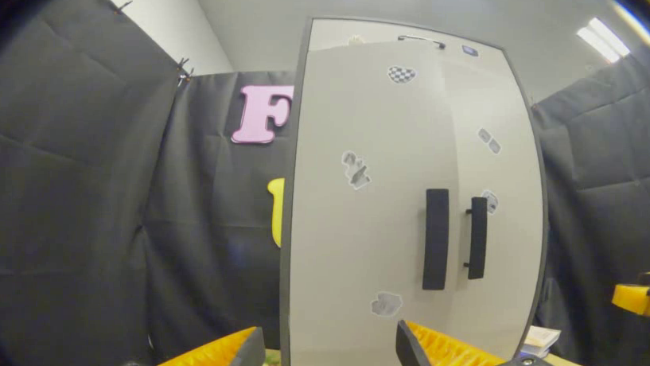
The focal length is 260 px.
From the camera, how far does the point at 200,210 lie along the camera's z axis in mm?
855

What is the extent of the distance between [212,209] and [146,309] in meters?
0.567

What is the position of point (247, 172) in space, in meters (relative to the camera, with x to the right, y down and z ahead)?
(-0.278, -0.047, 0.886)

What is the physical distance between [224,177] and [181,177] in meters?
0.186

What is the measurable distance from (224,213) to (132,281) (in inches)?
19.99

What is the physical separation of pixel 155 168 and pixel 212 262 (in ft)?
1.660

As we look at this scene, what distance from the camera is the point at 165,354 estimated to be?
26.06 inches

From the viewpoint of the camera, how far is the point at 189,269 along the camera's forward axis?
80.5cm

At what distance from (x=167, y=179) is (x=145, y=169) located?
0.129m

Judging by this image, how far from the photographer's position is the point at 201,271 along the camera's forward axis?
807 millimetres

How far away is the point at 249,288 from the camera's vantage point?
31.42 inches

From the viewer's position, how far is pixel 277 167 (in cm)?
89.0

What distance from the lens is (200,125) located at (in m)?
0.948

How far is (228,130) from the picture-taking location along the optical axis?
943 millimetres

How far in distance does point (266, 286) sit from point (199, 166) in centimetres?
56.4

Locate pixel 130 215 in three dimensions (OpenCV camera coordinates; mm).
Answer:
(-751, 121, 760)

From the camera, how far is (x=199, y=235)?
83.5cm

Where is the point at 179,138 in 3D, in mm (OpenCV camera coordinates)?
(-601, -223, 918)
